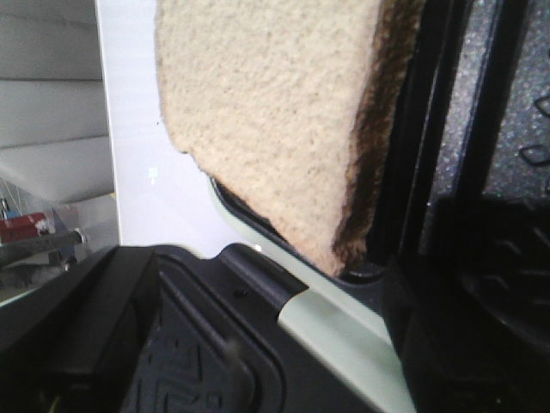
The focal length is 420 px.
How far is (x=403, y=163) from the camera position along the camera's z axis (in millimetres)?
127

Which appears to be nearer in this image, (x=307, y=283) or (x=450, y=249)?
(x=450, y=249)

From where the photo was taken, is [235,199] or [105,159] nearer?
[235,199]

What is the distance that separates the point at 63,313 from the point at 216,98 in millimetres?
109

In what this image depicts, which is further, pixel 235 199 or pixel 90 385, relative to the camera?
pixel 235 199

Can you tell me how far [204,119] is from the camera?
7.10 inches

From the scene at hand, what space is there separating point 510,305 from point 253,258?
0.108 metres

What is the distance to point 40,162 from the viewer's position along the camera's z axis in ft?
2.764

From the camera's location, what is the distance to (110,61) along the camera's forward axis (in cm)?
47.7

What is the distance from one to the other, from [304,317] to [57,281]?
9.4cm

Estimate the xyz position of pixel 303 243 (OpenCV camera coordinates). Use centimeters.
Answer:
(1.0, 1.9, 14.5)

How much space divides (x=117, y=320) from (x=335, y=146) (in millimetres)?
73

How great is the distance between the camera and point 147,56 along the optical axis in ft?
1.300

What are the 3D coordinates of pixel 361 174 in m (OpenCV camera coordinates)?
(0.025, -0.004, 0.123)

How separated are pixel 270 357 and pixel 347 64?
103 millimetres

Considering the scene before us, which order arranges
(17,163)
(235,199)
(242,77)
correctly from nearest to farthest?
(242,77), (235,199), (17,163)

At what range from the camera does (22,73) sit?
831 millimetres

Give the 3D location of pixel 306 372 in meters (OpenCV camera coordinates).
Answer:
(0.010, 0.063, 0.144)

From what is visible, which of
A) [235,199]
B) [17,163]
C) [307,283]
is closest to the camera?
[307,283]

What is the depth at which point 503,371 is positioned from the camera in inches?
2.80

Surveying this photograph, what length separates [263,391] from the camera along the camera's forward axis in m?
0.142

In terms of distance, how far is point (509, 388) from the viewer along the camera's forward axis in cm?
6.8

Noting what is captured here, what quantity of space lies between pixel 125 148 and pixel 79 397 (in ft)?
1.487
